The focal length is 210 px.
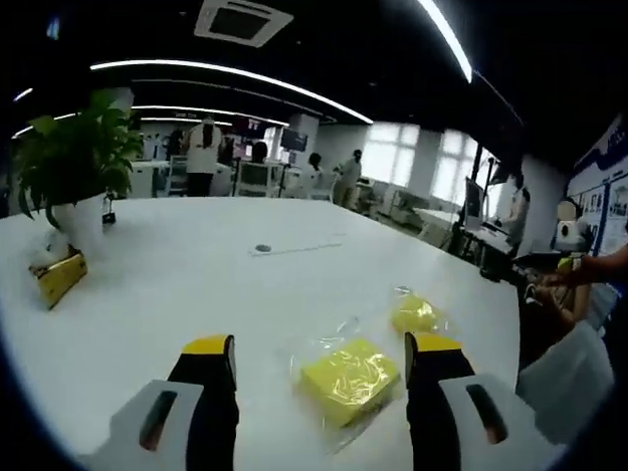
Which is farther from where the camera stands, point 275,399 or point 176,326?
point 176,326

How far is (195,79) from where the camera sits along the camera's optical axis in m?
3.207

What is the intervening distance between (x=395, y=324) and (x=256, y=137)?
3.434 m

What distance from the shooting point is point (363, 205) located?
4786 mm

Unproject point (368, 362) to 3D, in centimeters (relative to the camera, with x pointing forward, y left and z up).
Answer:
(18.8, -5.6, -13.2)

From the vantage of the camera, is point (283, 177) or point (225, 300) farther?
point (283, 177)

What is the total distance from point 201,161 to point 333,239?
7.257ft

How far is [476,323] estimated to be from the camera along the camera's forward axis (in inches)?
12.56

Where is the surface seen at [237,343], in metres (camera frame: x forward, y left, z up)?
(0.226, 0.095, -0.133)

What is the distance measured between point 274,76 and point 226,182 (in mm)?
2408

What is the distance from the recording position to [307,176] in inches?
122.10

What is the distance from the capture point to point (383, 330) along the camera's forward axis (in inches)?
11.63

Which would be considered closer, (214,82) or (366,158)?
(214,82)

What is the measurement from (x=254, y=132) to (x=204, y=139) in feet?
3.722

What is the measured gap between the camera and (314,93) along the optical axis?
3.780 meters

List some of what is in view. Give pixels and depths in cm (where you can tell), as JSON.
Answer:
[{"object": "white table", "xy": [177, 286], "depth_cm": 29.3}, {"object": "yellow box", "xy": [59, 277]}, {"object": "potted plant", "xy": [69, 172]}, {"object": "rounder block", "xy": [416, 313], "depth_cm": 28.2}, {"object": "square block", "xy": [349, 374], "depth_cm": 17.2}]

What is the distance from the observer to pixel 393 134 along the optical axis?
487.3 cm

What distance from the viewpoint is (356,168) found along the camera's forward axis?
407.1 cm
